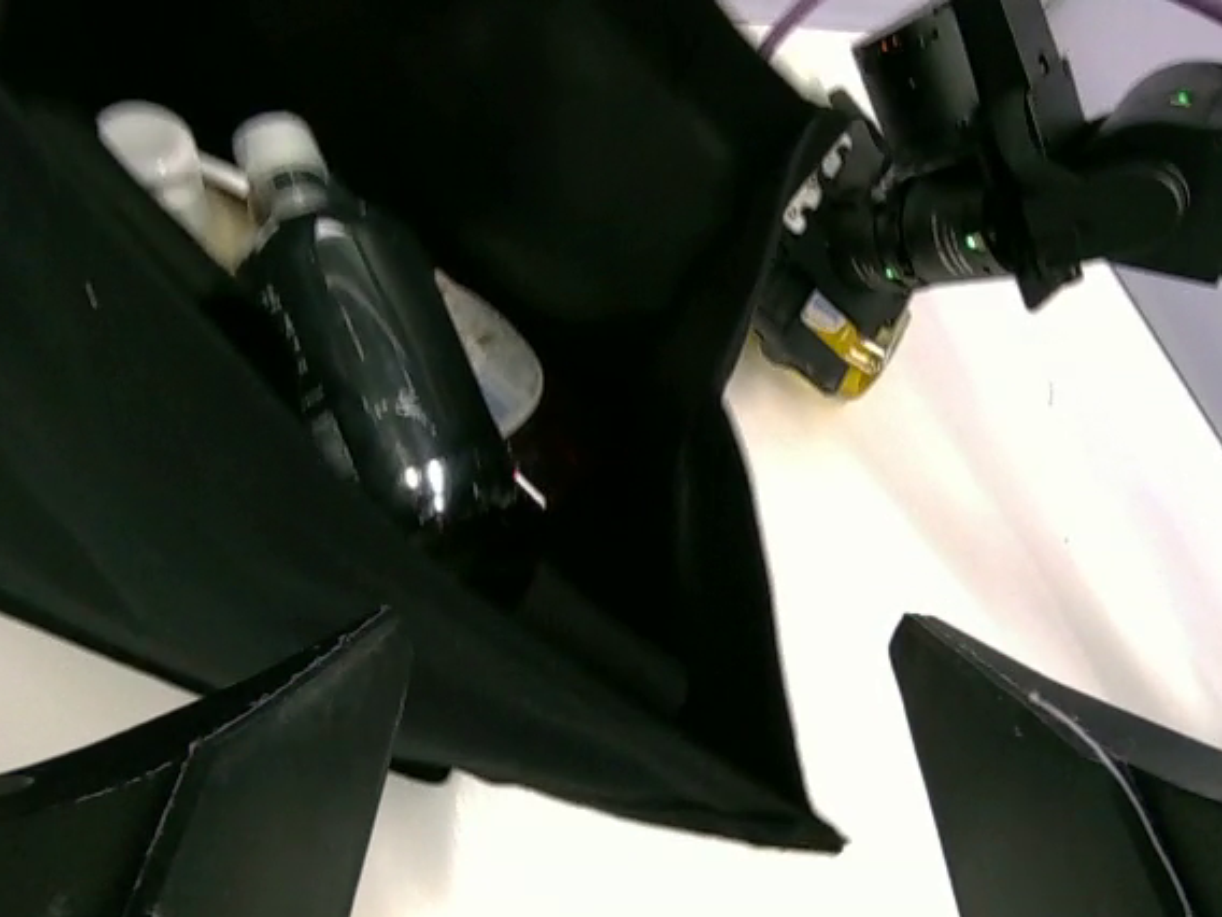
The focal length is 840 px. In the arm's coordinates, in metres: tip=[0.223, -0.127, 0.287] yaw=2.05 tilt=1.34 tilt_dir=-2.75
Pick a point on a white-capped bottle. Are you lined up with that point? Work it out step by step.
White-capped bottle: pixel (136, 140)
Where the gripper would land if it went straight down: (599, 682)
Gap right in the picture ≈ -0.146 m
Gap up in the picture ≈ 0.187 m
Picture right, in the arm's axes = (cos(yaw), sin(yaw)) = (cos(2.05), sin(2.05)) = (-0.461, 0.887)
Picture up, in the arm's axes = (-sin(yaw), cos(yaw)) = (-0.887, -0.461)
Move = gap right × picture right + gap up × picture up = -0.146 × (-0.461, 0.887) + 0.187 × (-0.887, -0.461) = (-0.099, -0.216) m
Target = tip + move = (0.223, -0.127) + (-0.099, -0.216) = (0.124, -0.343) m
Distance to move = √((-0.099)² + (-0.216)²) = 0.238 m
Lined up (within 0.02 m)? 0.238 ≥ 0.02, so no
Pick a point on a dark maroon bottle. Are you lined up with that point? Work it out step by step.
Dark maroon bottle: pixel (373, 367)
Where the gripper would land if it went straight down: (599, 682)
Gap right in the picture ≈ -0.060 m
Gap up in the picture ≈ 0.126 m
Picture right, in the arm's axes = (cos(yaw), sin(yaw)) = (cos(2.05), sin(2.05)) = (-0.461, 0.887)
Picture up, in the arm's axes = (-sin(yaw), cos(yaw)) = (-0.887, -0.461)
Move = gap right × picture right + gap up × picture up = -0.060 × (-0.461, 0.887) + 0.126 × (-0.887, -0.461) = (-0.084, -0.111) m
Target = tip + move = (0.223, -0.127) + (-0.084, -0.111) = (0.139, -0.238) m
Distance to move = √((-0.084)² + (-0.111)²) = 0.139 m
Lined up (within 0.02 m)? 0.139 ≥ 0.02, so no
